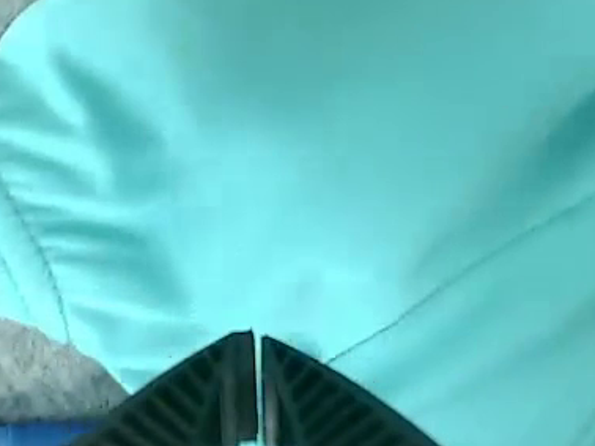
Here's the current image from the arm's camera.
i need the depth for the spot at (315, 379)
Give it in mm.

117

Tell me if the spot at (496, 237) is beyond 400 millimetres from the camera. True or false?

False.

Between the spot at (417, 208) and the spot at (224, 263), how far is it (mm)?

51

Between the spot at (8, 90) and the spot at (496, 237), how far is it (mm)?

128

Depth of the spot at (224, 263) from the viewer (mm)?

180

